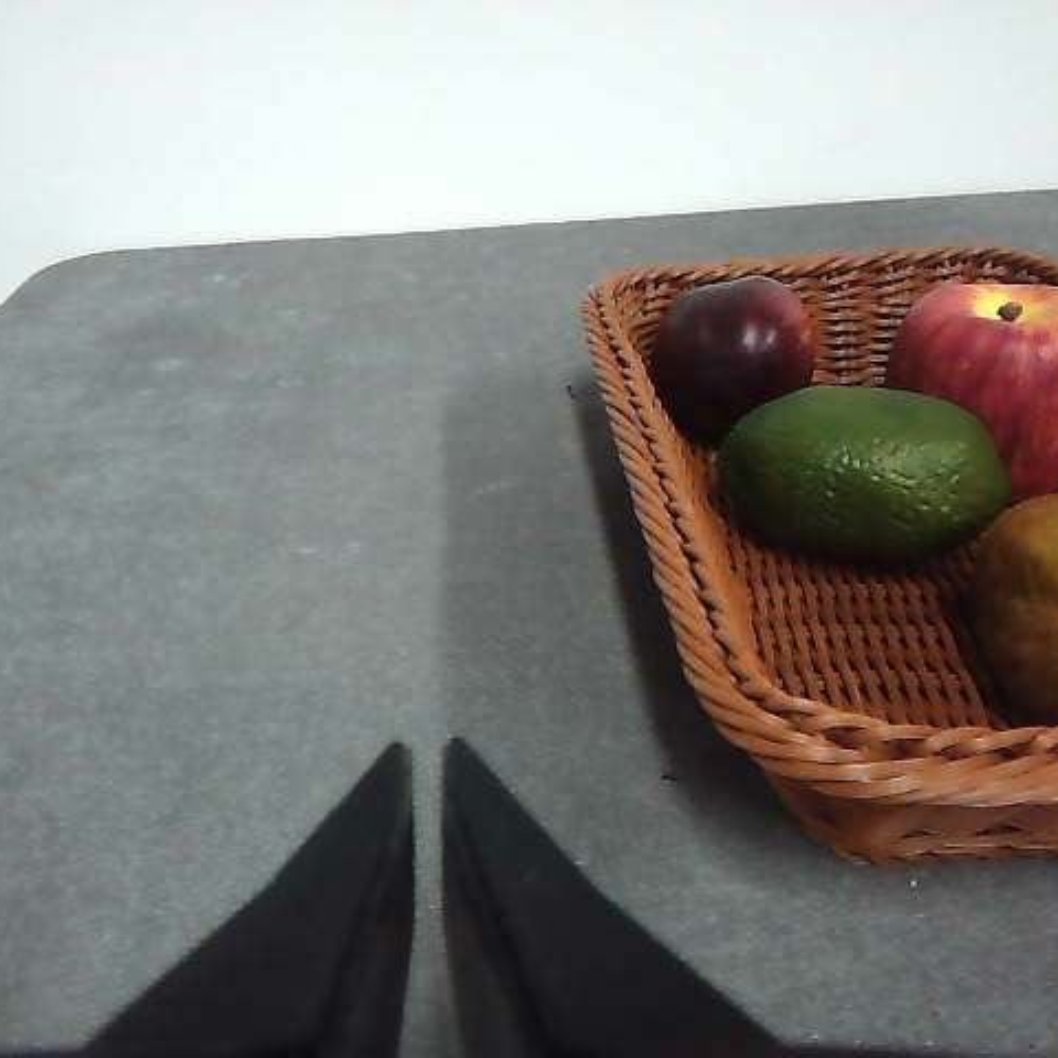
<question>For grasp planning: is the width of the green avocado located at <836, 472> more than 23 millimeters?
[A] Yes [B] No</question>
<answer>[A]</answer>
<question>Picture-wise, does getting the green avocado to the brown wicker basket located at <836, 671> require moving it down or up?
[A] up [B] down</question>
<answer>[B]</answer>
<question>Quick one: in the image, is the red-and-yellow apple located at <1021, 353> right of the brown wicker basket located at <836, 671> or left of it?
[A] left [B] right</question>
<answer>[B]</answer>
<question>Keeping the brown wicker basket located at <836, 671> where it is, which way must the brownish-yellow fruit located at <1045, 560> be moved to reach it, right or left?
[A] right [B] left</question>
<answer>[B]</answer>
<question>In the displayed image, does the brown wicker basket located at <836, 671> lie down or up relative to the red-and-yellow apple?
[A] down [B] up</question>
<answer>[A]</answer>
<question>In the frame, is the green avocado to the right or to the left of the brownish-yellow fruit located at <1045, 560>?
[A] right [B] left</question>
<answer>[B]</answer>
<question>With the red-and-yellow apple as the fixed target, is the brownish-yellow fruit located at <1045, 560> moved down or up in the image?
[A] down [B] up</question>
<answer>[B]</answer>
